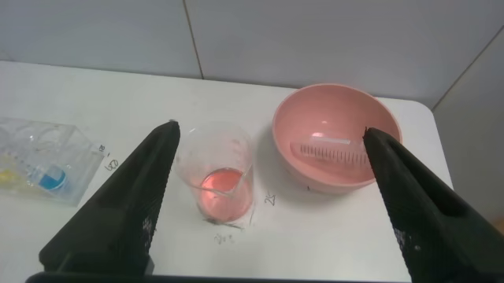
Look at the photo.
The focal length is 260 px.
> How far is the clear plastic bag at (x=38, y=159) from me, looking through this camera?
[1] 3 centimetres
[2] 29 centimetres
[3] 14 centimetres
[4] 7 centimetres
2
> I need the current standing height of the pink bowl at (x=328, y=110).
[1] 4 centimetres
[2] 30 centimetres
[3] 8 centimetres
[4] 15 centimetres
3
